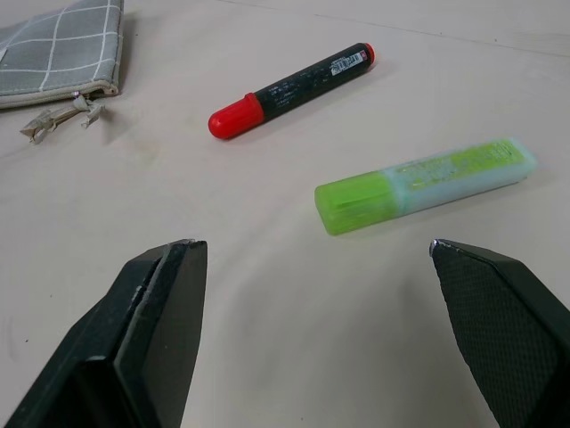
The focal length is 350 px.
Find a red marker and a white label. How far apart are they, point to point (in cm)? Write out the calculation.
Red marker: pixel (283, 95), depth ≈ 21.7 cm
White label: pixel (341, 64), depth ≈ 22.9 cm
Gap in the image plane ≈ 4.5 cm
Depth gap = 22.9 - 21.7 = 1.2 cm
Total distance = √(gap in the image plane² + depth gap²) = √(4.5² + 1.2²) = 4.7 cm
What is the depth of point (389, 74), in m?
0.24
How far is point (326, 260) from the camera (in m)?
0.16
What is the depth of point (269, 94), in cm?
21.5
